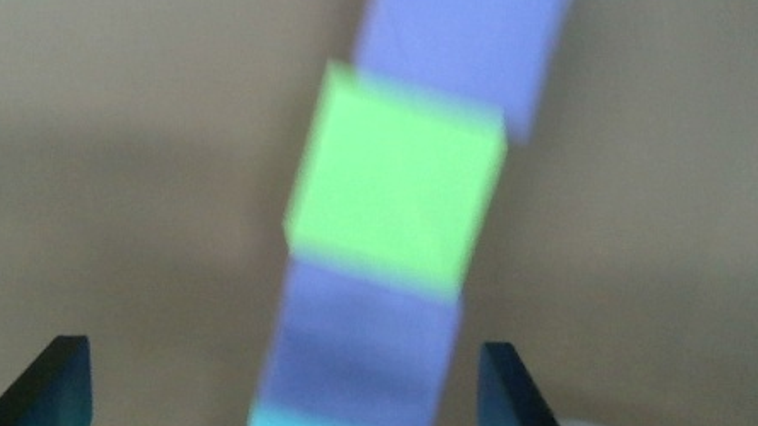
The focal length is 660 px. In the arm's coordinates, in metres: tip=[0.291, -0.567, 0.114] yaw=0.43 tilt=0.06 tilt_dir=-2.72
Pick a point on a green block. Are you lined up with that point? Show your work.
Green block: pixel (399, 169)
Where the gripper would land: (308, 290)
Offset right in the picture ≈ 0.031 m
Offset up in the picture ≈ 0.042 m
Picture right, in the arm's axes = (cos(yaw), sin(yaw)) = (cos(0.43), sin(0.43)) = (0.909, 0.417)
Picture up, in the arm's axes = (-sin(yaw), cos(yaw)) = (-0.417, 0.909)
Move = offset right × picture right + offset up × picture up = 0.031 × (0.909, 0.417) + 0.042 × (-0.417, 0.909) = (0.011, 0.051) m
New position = tip + move = (0.291, -0.567) + (0.011, 0.051) = (0.302, -0.516) m
Length of the move = √(0.011² + 0.051²) = 0.052 m
Lined up (within 0.02 m)? 0.052 ≥ 0.02, so no
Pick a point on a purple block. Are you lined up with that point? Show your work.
Purple block: pixel (361, 348)
Where the gripper would land: (308, 290)
Offset right in the picture ≈ 0.018 m
Offset up in the picture ≈ -0.020 m
Picture right, in the arm's axes = (cos(yaw), sin(yaw)) = (cos(0.43), sin(0.43)) = (0.909, 0.417)
Picture up, in the arm's axes = (-sin(yaw), cos(yaw)) = (-0.417, 0.909)
Move = offset right × picture right + offset up × picture up = 0.018 × (0.909, 0.417) + (-0.020) × (-0.417, 0.909) = (0.025, -0.011) m
New position = tip + move = (0.291, -0.567) + (0.025, -0.011) = (0.316, -0.578) m
Length of the move = √(0.025² + (-0.011)²) = 0.027 m
Lined up (within 0.02 m)? 0.027 ≥ 0.02, so no
